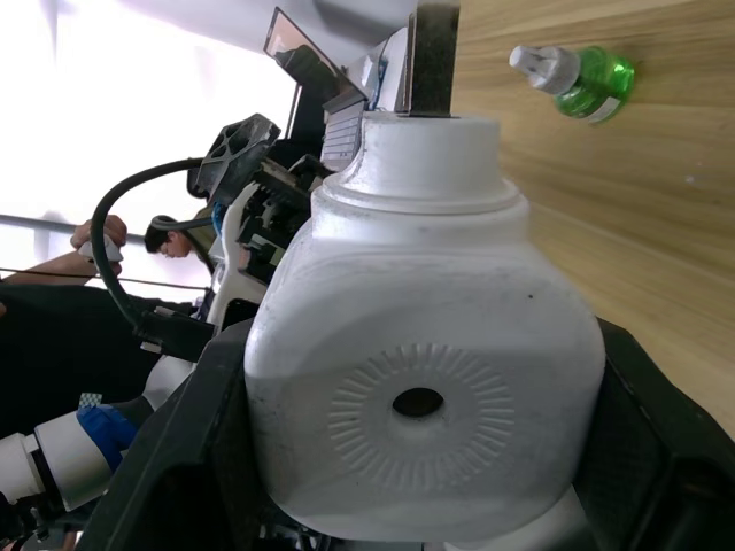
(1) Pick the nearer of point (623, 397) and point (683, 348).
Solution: point (623, 397)
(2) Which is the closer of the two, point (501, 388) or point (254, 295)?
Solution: point (501, 388)
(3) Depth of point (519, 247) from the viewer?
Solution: 68 millimetres
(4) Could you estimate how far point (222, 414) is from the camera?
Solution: 62 millimetres
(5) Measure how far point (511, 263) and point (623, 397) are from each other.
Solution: 26 millimetres
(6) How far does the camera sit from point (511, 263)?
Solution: 63 millimetres
